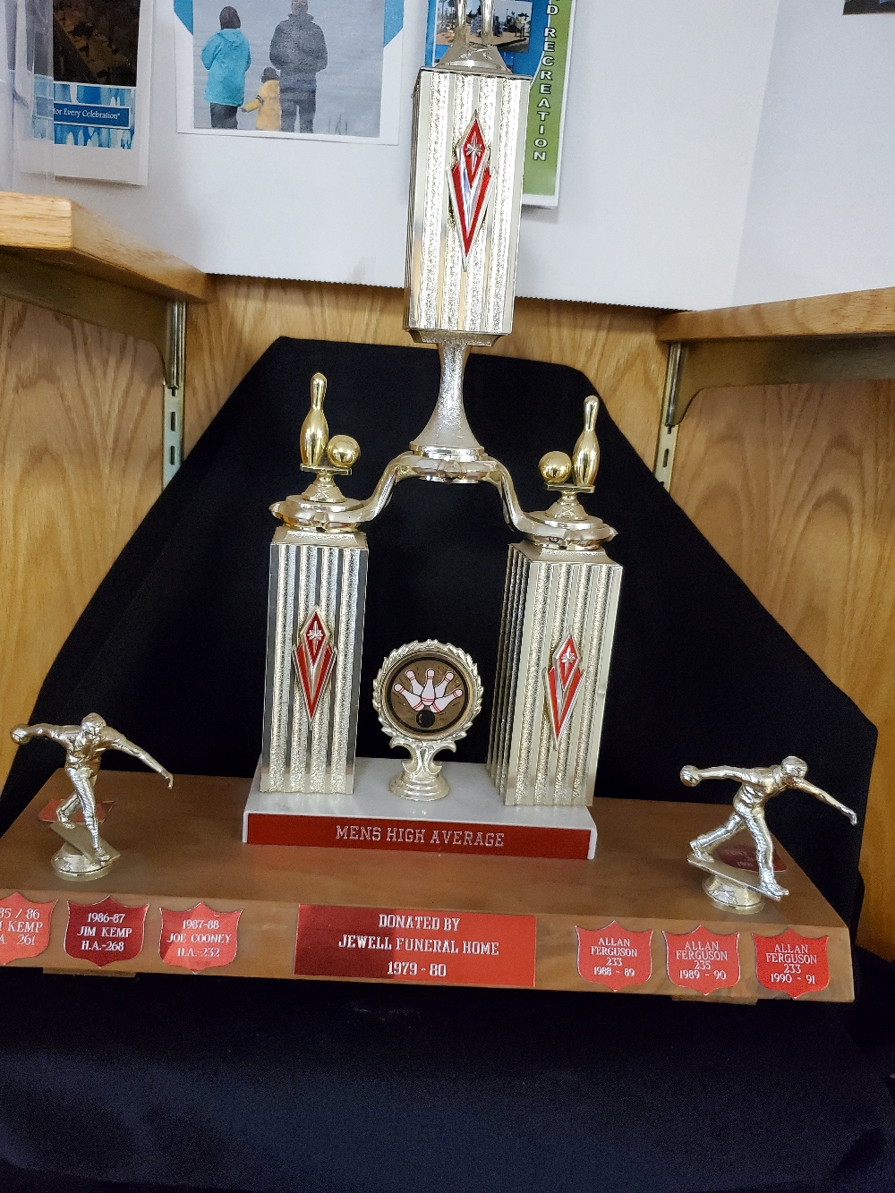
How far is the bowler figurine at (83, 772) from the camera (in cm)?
43.9
